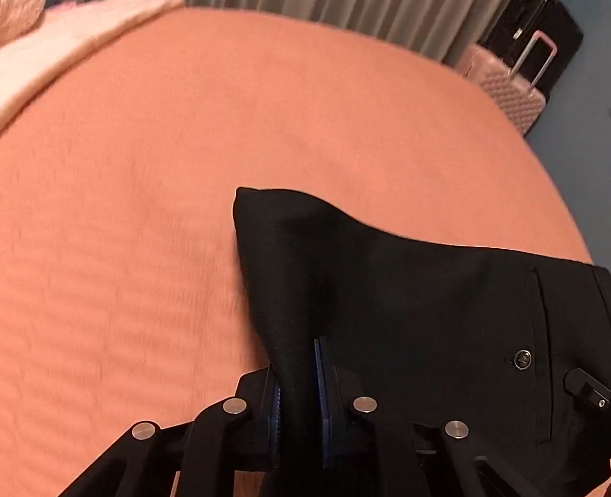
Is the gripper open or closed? Closed on the black fabric
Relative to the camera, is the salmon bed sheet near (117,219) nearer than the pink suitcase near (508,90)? yes
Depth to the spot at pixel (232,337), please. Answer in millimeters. 173
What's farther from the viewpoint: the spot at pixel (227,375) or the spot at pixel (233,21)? spot at pixel (233,21)
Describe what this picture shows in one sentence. A black gripper holds a piece of black clothing with a button over a salmon-coloured bed, with luggage and a grey curtain in the background.
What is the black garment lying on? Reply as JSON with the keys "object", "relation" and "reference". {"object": "black garment", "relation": "on", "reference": "salmon-coloured bed"}
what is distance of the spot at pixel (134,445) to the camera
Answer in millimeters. 55
